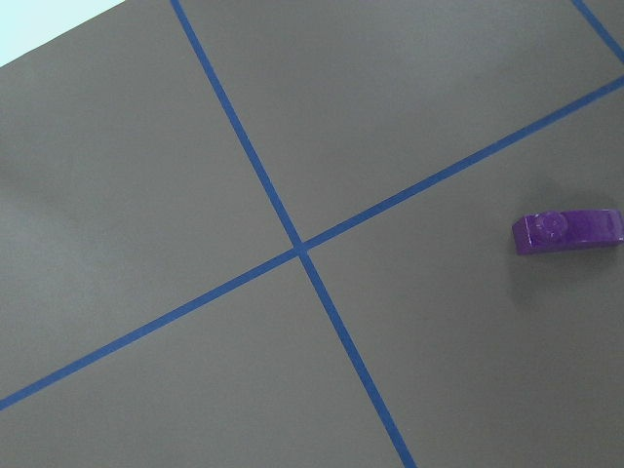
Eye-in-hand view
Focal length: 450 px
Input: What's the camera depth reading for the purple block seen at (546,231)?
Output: 40.2 cm
